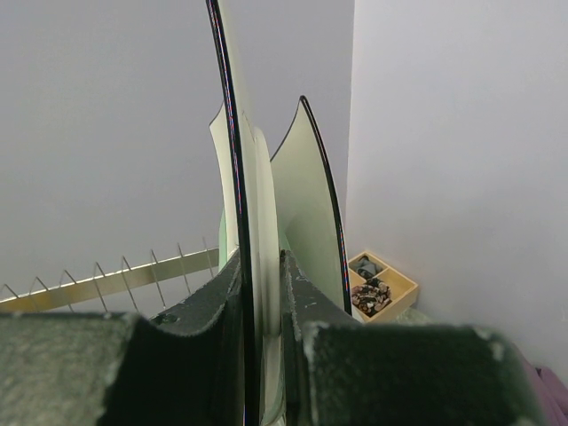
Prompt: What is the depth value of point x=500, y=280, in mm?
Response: Around 627 millimetres

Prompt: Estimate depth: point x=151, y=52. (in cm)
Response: Around 46.3 centimetres

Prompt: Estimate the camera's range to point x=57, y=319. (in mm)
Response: Around 34 millimetres

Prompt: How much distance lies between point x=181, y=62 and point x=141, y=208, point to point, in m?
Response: Around 0.226 metres

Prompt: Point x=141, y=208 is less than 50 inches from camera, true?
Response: Yes

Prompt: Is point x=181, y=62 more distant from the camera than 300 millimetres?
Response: Yes

